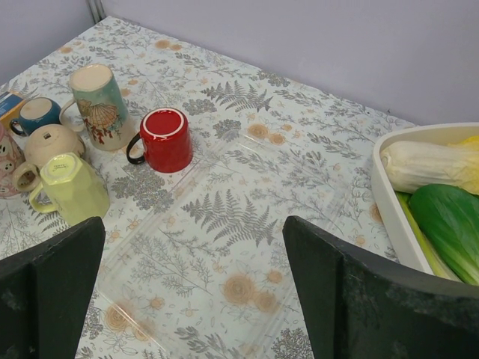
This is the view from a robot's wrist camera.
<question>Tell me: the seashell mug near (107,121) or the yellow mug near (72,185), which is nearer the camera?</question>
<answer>The yellow mug</answer>
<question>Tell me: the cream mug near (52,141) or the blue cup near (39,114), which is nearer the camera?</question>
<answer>The cream mug</answer>
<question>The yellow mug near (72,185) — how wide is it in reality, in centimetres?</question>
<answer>12.1 cm</answer>
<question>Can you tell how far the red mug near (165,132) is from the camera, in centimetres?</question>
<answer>53.2 cm</answer>
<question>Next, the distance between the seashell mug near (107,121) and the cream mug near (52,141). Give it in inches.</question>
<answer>3.9 in</answer>
